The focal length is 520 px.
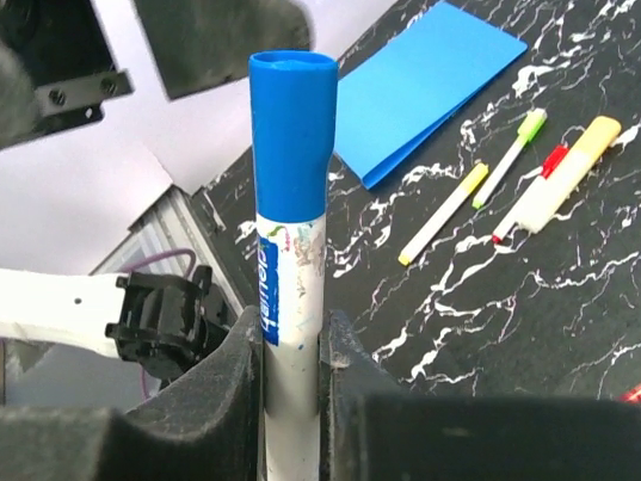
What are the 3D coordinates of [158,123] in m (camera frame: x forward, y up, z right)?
(0.697, 0.156, -0.217)

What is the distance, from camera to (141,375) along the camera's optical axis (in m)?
0.62

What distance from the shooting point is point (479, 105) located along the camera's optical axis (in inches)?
21.53

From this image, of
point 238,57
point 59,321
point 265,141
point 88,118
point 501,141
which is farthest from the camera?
point 501,141

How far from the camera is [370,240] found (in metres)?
0.54

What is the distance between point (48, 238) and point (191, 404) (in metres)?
0.73

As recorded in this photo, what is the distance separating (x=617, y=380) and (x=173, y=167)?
0.61 m

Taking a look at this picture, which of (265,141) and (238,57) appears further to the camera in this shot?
(238,57)

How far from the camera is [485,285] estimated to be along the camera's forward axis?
1.472 ft

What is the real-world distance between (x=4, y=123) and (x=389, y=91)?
0.55 m

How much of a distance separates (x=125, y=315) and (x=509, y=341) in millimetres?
325

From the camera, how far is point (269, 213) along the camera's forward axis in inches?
4.20

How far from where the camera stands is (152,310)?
455mm

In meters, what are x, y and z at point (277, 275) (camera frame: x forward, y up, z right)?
(0.113, -0.008, -0.009)

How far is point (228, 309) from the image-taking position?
1.967ft

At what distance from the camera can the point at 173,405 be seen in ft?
0.25

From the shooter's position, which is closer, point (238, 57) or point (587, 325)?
point (238, 57)

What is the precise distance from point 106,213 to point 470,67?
1.707 ft

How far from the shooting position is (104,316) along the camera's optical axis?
1.461 ft

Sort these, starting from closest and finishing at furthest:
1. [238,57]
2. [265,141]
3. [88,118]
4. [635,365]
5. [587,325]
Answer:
[265,141], [238,57], [88,118], [635,365], [587,325]

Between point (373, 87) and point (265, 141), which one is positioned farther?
point (373, 87)

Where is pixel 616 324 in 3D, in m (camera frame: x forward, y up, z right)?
(0.381, -0.062, 0.222)

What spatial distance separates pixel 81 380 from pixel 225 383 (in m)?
0.68
